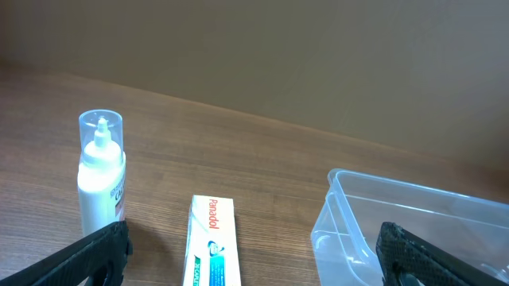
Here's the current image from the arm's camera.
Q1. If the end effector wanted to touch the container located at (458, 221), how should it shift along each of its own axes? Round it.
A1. Go 27 cm right, 17 cm down and 19 cm forward.

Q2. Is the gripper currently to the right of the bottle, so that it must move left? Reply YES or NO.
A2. YES

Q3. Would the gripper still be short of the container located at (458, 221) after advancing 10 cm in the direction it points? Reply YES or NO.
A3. YES

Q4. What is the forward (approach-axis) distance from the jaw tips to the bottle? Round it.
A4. 10 cm in the pointing direction.

